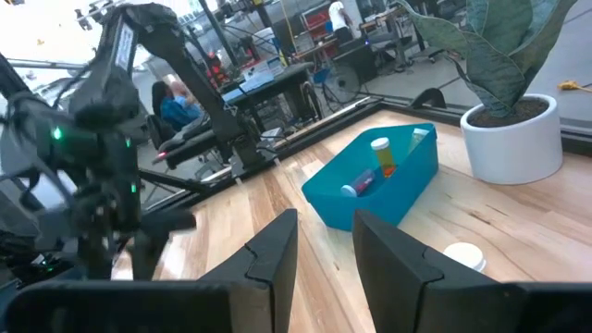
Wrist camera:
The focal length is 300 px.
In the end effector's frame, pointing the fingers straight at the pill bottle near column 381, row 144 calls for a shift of 0.110 m to the right and 0.065 m down.
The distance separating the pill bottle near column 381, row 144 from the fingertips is 0.344 m.
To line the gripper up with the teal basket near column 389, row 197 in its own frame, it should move 0.097 m to the right and 0.099 m down.
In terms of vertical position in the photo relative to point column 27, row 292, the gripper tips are further up.
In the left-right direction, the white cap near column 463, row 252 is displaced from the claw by 0.115 m to the right.
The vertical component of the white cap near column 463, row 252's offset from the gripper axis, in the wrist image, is 0.083 m down.
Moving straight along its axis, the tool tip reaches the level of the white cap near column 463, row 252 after 0.092 m.
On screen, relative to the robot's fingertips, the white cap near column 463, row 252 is lower.
